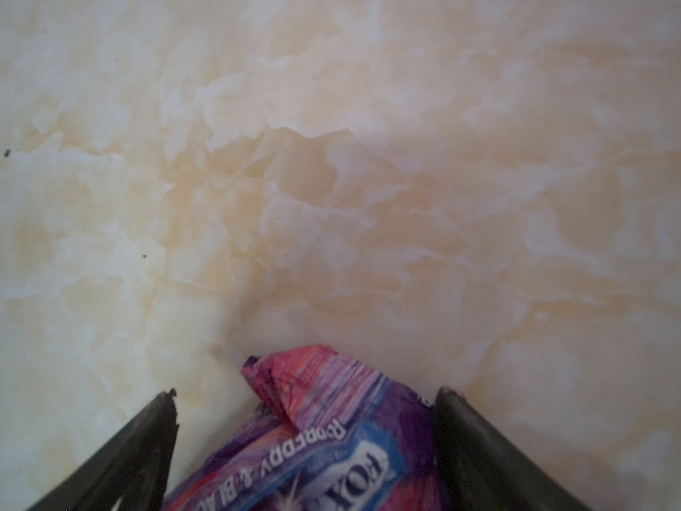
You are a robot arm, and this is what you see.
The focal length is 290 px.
Range to the purple snack pouch @ 331,442, in centimetres? Return JSON.
=> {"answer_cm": 7.4}
From where this photo was taken, how far away is the spot at pixel 135,297, in centimetres? Return JSON.
=> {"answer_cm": 11.6}
What's the distance from my viewpoint to the spot at pixel 350,253, in centimetres? Return JSON.
=> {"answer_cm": 11.1}
